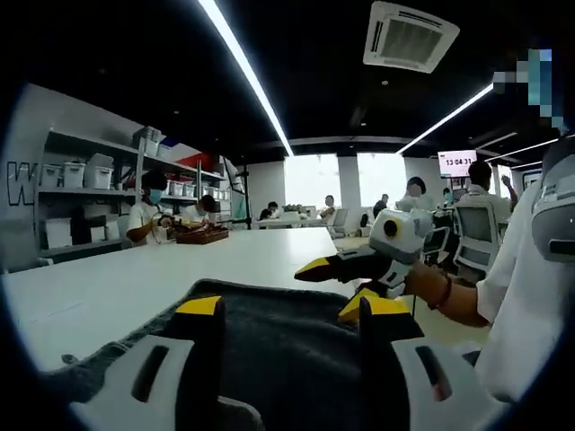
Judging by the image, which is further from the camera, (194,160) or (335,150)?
(335,150)

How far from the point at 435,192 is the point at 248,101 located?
6423 mm

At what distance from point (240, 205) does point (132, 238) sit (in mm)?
1219

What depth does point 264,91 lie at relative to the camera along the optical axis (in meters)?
2.18

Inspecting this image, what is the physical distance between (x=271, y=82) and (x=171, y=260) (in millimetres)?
2958

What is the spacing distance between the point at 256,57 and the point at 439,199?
681.2cm

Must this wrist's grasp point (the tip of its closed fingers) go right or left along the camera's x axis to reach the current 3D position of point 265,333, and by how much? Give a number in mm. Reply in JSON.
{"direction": "left", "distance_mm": 33}

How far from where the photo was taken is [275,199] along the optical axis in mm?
6011

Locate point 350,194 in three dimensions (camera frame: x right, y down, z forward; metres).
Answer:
(1.884, -0.680, 5.737)

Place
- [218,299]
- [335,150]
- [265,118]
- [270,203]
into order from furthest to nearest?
1. [335,150]
2. [270,203]
3. [265,118]
4. [218,299]

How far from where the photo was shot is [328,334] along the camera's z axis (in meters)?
0.22

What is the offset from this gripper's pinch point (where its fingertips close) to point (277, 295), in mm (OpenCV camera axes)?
(-24, 105, 223)

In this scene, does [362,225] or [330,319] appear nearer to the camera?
[330,319]

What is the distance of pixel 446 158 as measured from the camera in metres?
1.78

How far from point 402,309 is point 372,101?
3.98 m

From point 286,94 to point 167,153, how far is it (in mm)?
2243

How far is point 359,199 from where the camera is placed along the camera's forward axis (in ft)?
18.68

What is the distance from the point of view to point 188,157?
3745 mm

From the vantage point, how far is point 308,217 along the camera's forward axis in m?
3.46

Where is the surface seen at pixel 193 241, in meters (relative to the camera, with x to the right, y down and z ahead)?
(-0.607, 0.162, 1.074)

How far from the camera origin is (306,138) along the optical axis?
481.8cm

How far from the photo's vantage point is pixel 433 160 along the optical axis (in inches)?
209.03

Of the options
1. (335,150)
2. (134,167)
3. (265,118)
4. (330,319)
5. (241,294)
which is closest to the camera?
(330,319)

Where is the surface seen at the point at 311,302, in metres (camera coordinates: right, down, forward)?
(0.038, 0.156, 0.320)

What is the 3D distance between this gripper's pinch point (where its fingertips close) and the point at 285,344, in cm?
14.2

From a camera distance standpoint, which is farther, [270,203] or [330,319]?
[270,203]

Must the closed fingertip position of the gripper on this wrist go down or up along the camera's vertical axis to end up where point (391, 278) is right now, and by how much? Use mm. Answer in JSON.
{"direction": "down", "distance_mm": 25}
